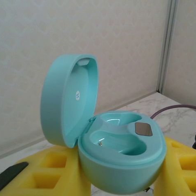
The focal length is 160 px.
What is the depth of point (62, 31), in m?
0.527
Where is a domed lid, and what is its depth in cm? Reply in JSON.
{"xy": [68, 98], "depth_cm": 7.9}
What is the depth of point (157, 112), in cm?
77.8
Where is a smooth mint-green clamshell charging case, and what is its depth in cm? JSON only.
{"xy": [121, 158], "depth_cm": 5.6}
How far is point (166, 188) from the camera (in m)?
0.058
